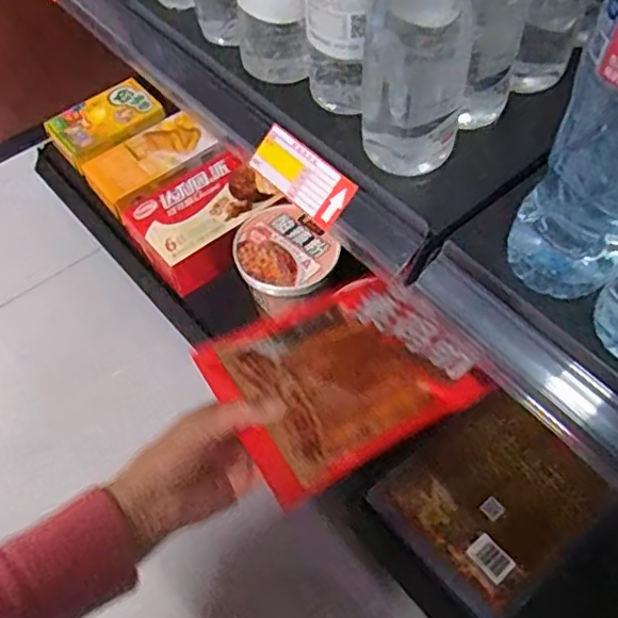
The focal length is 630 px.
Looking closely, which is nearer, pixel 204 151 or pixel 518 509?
pixel 518 509

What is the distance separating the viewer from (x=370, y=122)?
0.450 m

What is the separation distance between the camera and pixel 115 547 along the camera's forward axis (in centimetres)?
40.9

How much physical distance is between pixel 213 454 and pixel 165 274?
32.4 cm

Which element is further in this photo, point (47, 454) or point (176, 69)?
point (47, 454)

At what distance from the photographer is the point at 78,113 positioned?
88.5 centimetres

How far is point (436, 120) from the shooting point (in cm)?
40.4

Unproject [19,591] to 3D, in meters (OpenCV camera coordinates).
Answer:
(-0.169, 0.165, 0.370)

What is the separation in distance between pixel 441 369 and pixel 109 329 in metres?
0.483

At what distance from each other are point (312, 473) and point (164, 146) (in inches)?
21.74

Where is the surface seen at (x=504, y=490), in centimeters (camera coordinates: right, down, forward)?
(19.0, 17.7, 61.7)

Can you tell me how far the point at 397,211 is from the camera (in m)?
0.419

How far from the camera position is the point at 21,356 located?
798 mm

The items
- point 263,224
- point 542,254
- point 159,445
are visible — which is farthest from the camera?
point 263,224

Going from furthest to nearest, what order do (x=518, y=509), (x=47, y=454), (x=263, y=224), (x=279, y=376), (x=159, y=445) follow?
(x=47, y=454), (x=263, y=224), (x=518, y=509), (x=279, y=376), (x=159, y=445)

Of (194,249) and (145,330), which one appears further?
(145,330)

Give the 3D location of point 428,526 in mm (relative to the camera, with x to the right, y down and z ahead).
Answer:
(115, 209, 607)

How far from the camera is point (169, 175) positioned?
80.8 cm

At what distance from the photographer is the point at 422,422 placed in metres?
0.450

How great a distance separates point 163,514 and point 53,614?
8.6 cm

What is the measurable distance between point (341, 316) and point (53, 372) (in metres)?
0.440

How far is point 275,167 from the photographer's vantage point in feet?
1.542

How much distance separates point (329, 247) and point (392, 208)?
0.256m
